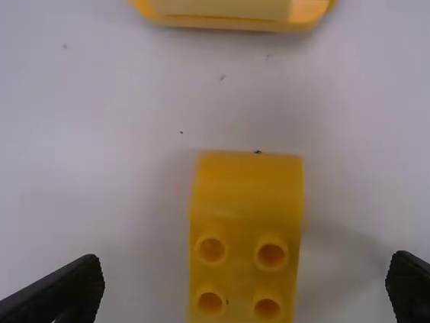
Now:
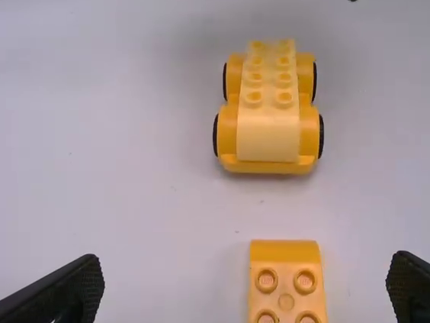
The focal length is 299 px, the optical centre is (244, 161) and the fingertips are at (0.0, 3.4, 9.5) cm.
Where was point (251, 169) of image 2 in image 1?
[197, 25]
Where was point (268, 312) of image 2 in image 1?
[215, 294]
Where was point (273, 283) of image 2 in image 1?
[223, 252]
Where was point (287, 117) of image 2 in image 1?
out of view
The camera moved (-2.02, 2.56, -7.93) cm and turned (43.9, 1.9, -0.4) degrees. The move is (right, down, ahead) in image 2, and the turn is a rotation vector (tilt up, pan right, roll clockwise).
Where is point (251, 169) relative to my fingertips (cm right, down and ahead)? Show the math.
In image 1: (197, 25)
Lens distortion: small
Corrected for the turn = (197, 25) rotated by (-43.9, -1.9, 0.4) degrees = (188, 266)
Disparity in y = 266 - 169 = 97 px
Pixels from centre = 266 - 161 = 105 px
Depth = (focal length × move down - pixels from centre × move ahead) / disparity = (299 × 2.56 - 105 × (-7.93)) / 97 = (765.44 - (-832.65)) / 97 = 1598.09 / 97 = 16.5 cm
Right of the camera = (x - centre x) × depth / focal length = (251 - 244) × 16.5 / 299 = 0.4 cm
Down from the camera = (y - centre y) × depth / focal length = (169 - 161) × 16.5 / 299 = 0.4 cm
From the fingertips = (right, down, depth) - fingertips = (0.4, 0.4, 16.5) - (0.0, 3.4, 9.5) = (0.4, -3.0, 7.0) cm
Is that point where the fingertips would close? no
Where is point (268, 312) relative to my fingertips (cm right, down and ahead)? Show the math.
In image 1: (215, 294)
Lens distortion: small
Corrected for the turn = (215, 294) rotated by (-43.9, -1.9, 0.4) degrees = (151, 901)
Disparity in y = 901 - 312 = 589 px
Pixels from centre = 901 - 161 = 740 px
Depth = (focal length × move down - pixels from centre × move ahead) / disparity = (299 × 2.56 - 740 × (-7.93)) / 589 = (765.44 - (-5868.2)) / 589 = 6633.64 / 589 = 11.3 cm
Right of the camera = (x - centre x) × depth / focal length = (268 - 244) × 11.3 / 299 = 0.9 cm
Down from the camera = (y - centre y) × depth / focal length = (312 - 161) × 11.3 / 299 = 5.7 cm
From the fingertips = (right, down, depth) - fingertips = (0.9, 5.7, 11.3) - (0.0, 3.4, 9.5) = (0.9, 2.3, 1.8) cm
Is that point where the fingertips would close? no
